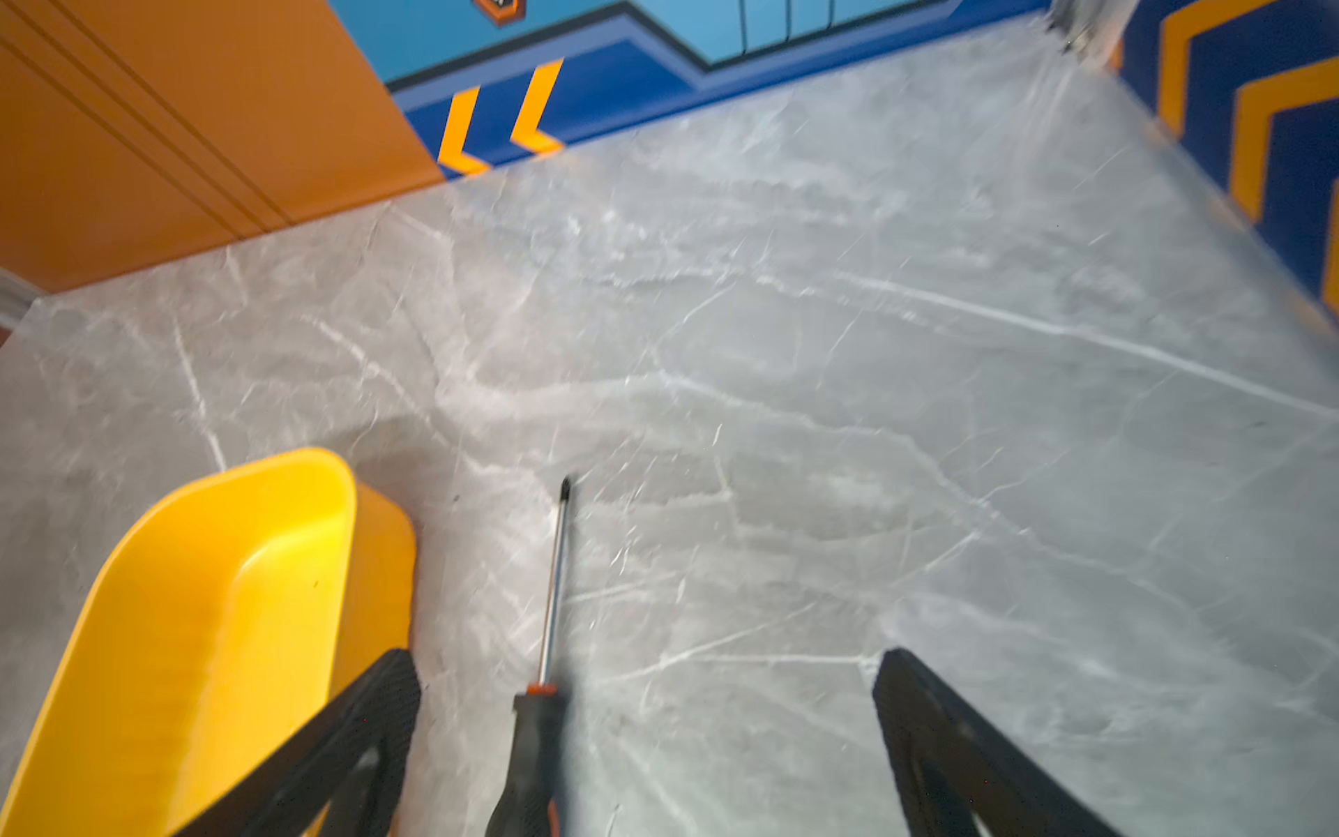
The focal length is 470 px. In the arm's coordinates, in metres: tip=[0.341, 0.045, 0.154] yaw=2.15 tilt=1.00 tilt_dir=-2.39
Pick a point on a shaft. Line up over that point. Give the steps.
Shaft: at (565, 495)
Going straight down, the gripper lands at: (735, 679)
Error right in the image ≈ -0.092 m
Error up in the image ≈ 0.091 m
Image right, in the arm's axes = (cos(yaw), sin(yaw)) = (cos(2.15), sin(2.15)) = (-0.547, 0.837)
Image up, in the arm's axes = (-sin(yaw), cos(yaw)) = (-0.837, -0.547)
Move = error right * image right + error up * image up = -0.092 * (-0.547, 0.837) + 0.091 * (-0.837, -0.547) = (-0.026, -0.127) m
Target = tip + move = (0.341, 0.045) + (-0.026, -0.127) = (0.315, -0.082) m
Length of the move = sqrt((-0.026)^2 + (-0.127)^2) = 0.130 m
Already lined up (within 0.02 m)? 0.130 >= 0.02, so no
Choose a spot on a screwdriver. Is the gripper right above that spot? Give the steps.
Screwdriver: at (527, 809)
Going straight down, the gripper lands at: (735, 679)
Error right in the image ≈ -0.088 m
Error up in the image ≈ -0.044 m
Image right, in the arm's axes = (cos(yaw), sin(yaw)) = (cos(2.15), sin(2.15)) = (-0.547, 0.837)
Image up, in the arm's axes = (-sin(yaw), cos(yaw)) = (-0.837, -0.547)
Move = error right * image right + error up * image up = -0.088 * (-0.547, 0.837) + (-0.044) * (-0.837, -0.547) = (0.085, -0.050) m
Target = tip + move = (0.341, 0.045) + (0.085, -0.050) = (0.426, -0.005) m
Length of the move = sqrt(0.085^2 + (-0.050)^2) = 0.099 m
Lined up (within 0.02 m)? 0.099 >= 0.02, so no
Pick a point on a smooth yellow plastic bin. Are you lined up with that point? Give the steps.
Smooth yellow plastic bin: at (253, 591)
Going straight down, the gripper lands at: (735, 679)
Error right in the image ≈ -0.304 m
Error up in the image ≈ 0.051 m
Image right, in the arm's axes = (cos(yaw), sin(yaw)) = (cos(2.15), sin(2.15)) = (-0.547, 0.837)
Image up, in the arm's axes = (-sin(yaw), cos(yaw)) = (-0.837, -0.547)
Move = error right * image right + error up * image up = -0.304 * (-0.547, 0.837) + 0.051 * (-0.837, -0.547) = (0.124, -0.282) m
Target = tip + move = (0.341, 0.045) + (0.124, -0.282) = (0.465, -0.237) m
Length of the move = sqrt(0.124^2 + (-0.282)^2) = 0.308 m
Lined up (within 0.02 m)? 0.308 >= 0.02, so no
